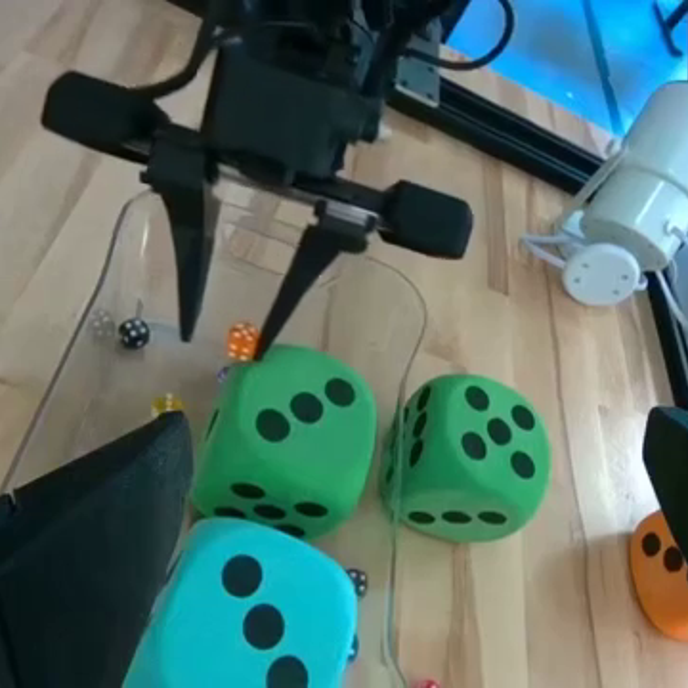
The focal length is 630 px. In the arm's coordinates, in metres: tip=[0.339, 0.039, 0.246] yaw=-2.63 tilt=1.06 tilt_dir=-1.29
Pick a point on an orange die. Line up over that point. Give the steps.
Orange die: at (241, 335)
Going straight down, the gripper lands at: (228, 652)
Offset right in the image ≈ -0.015 m (measured in the arm's xy plane; from this camera angle, the point appears right of the landing spot)
Offset up in the image ≈ 0.149 m
Image right, in the arm's axes = (cos(yaw), sin(yaw)) = (cos(-2.63), sin(-2.63)) = (-0.872, -0.490)
Image up, in the arm's axes = (-sin(yaw), cos(yaw)) = (0.490, -0.872)
Move = offset right × image right + offset up × image up = -0.015 × (-0.872, -0.490) + 0.149 × (0.490, -0.872) = (0.086, -0.123) m
New position = tip + move = (0.339, 0.039) + (0.086, -0.123) = (0.425, -0.084) m
Distance to move = √(0.086² + (-0.123)²) = 0.150 m
Lined up before the move (within 0.02 m)? 0.150 ≥ 0.02, so no
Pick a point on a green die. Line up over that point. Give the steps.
Green die: at (279, 478)
Going straight down, the gripper lands at: (228, 652)
Offset right in the image ≈ 0.014 m
Offset up in the image ≈ 0.076 m
Image right, in the arm's axes = (cos(yaw), sin(yaw)) = (cos(-2.63), sin(-2.63)) = (-0.872, -0.490)
Image up, in the arm's axes = (-sin(yaw), cos(yaw)) = (0.490, -0.872)
Move = offset right × image right + offset up × image up = 0.014 × (-0.872, -0.490) + 0.076 × (0.490, -0.872) = (0.025, -0.073) m
New position = tip + move = (0.339, 0.039) + (0.025, -0.073) = (0.364, -0.034) m
Distance to move = √(0.025² + (-0.073)²) = 0.077 m
Lined up before the move (within 0.02 m)? 0.077 ≥ 0.02, so no
